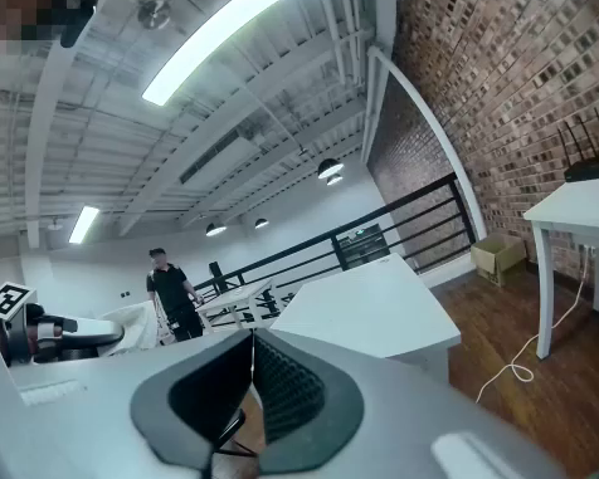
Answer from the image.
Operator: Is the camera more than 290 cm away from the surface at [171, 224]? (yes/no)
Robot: Yes
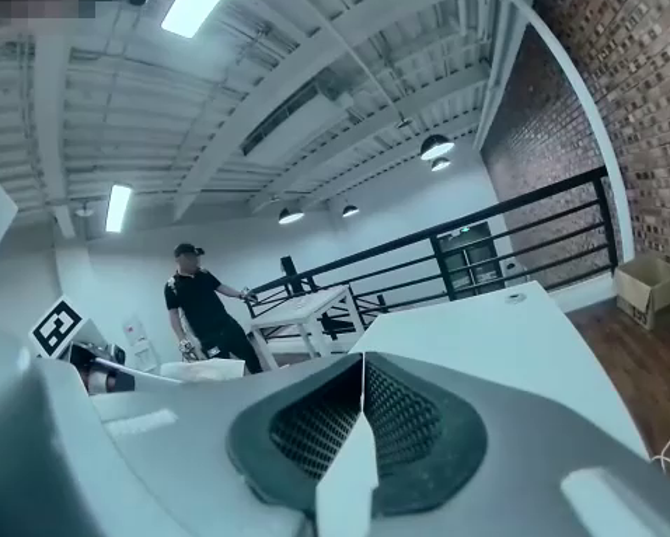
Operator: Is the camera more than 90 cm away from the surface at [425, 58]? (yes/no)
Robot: Yes
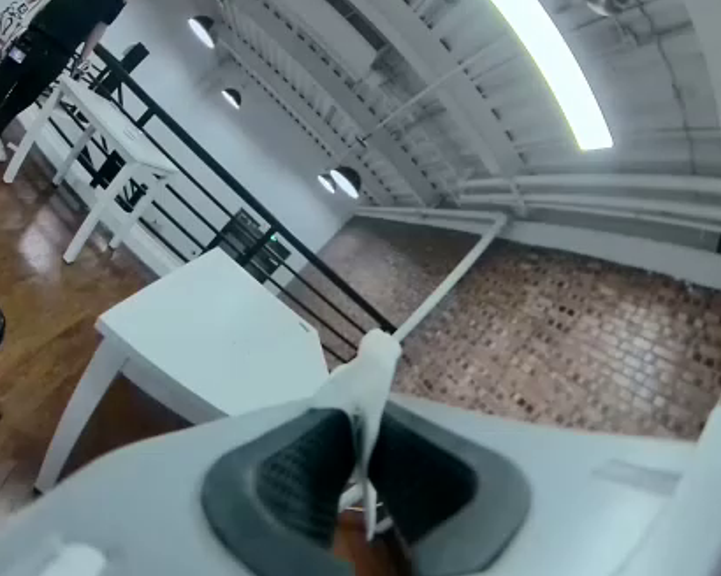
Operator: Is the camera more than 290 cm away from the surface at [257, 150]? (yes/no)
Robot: Yes
